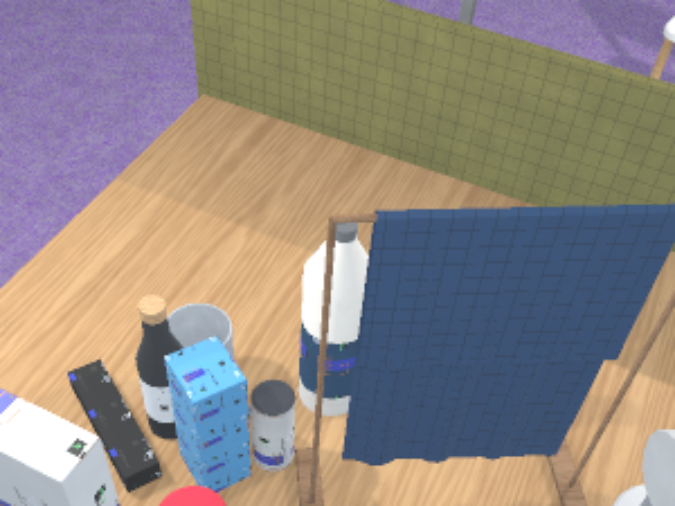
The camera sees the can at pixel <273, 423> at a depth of 95 centimetres.
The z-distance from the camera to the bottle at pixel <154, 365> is 95 centimetres.
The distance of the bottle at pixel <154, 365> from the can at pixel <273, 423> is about 16 centimetres.
